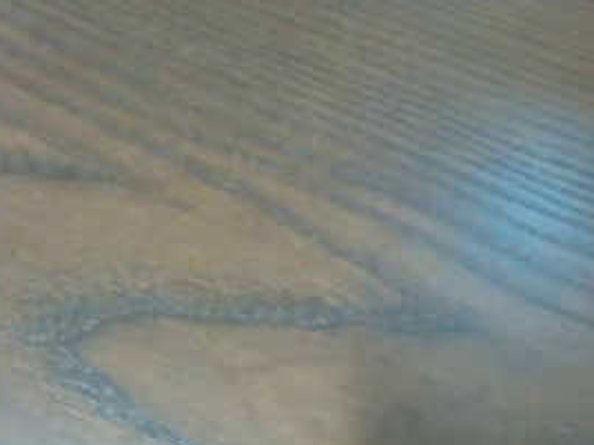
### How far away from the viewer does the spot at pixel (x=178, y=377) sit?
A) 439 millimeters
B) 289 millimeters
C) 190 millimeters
C) 190 millimeters

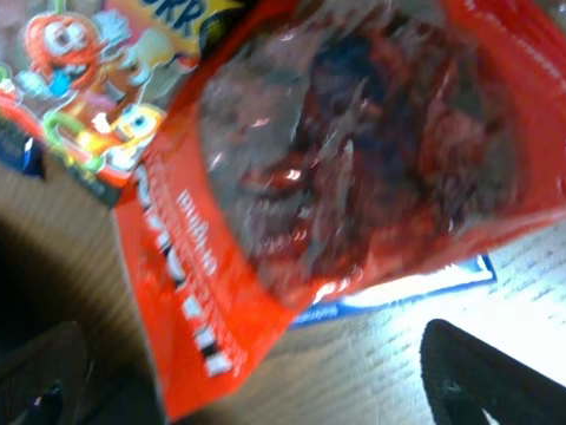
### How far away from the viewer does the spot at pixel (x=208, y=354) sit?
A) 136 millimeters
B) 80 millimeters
A) 136 millimeters

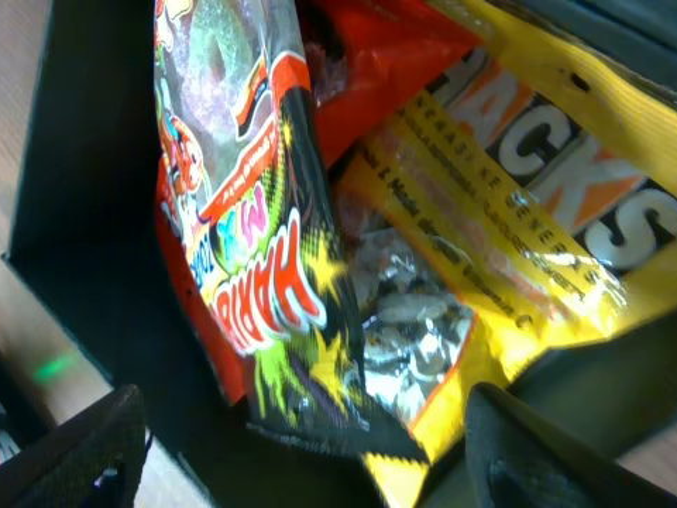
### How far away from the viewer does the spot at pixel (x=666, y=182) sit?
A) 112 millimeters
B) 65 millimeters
A) 112 millimeters

